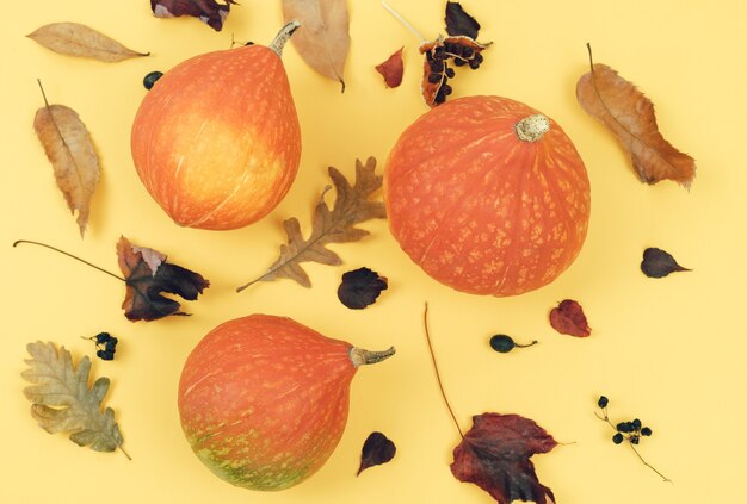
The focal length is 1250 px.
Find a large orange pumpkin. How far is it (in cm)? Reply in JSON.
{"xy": [220, 136], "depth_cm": 92.2}
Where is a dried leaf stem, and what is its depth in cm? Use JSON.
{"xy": [436, 369], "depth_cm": 104.1}
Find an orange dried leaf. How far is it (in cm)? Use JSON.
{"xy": [633, 125], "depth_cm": 105.4}
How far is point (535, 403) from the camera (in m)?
1.043
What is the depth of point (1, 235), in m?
1.028
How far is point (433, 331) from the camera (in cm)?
104.5
